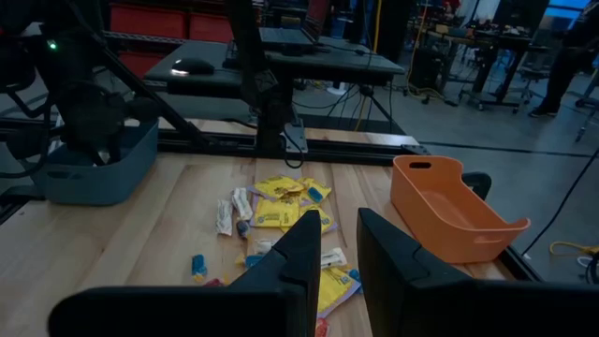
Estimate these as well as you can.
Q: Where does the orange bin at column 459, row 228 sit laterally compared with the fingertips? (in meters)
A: 0.194 m right.
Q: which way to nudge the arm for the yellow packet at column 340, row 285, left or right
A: Right.
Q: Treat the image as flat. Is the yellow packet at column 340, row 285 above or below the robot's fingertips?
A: Below.
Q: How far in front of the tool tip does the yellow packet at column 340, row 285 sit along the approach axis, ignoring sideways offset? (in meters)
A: 0.206 m.
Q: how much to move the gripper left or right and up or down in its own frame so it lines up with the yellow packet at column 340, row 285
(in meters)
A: 0.036 m right and 0.211 m down.
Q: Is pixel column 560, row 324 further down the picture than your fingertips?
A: Yes.
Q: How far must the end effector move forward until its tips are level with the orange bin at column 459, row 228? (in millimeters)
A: 249 mm.
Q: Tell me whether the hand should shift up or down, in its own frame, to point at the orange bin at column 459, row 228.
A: Down.
